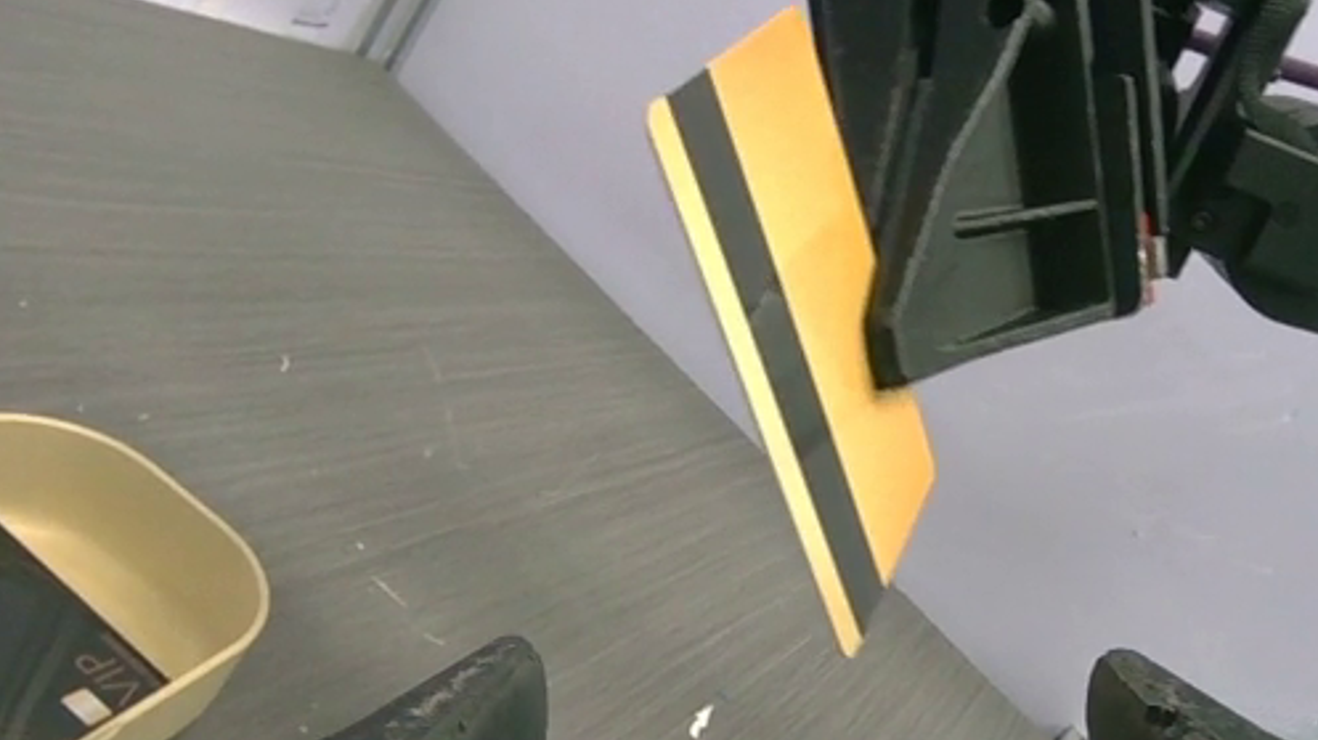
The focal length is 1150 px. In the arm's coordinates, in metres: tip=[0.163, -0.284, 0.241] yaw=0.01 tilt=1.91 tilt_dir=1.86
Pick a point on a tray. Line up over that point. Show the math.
Tray: at (102, 515)
Going straight down, the gripper lands: below the picture
Error right in the picture: about -0.141 m
Error up in the picture: about 0.195 m
Picture right, in the arm's axes = (cos(yaw), sin(yaw)) = (cos(0.01), sin(0.01)) = (1.000, 0.010)
Picture up, in the arm's axes = (-sin(yaw), cos(yaw)) = (-0.010, 1.000)
Move = error right * picture right + error up * picture up = -0.141 * (1.000, 0.010) + 0.195 * (-0.010, 1.000) = (-0.143, 0.194) m
New position = tip + move = (0.163, -0.284) + (-0.143, 0.194) = (0.020, -0.090) m
Distance to move = sqrt((-0.143)^2 + 0.194^2) = 0.241 m
Lined up to begin with (within 0.02 m)? 0.241 >= 0.02, so no
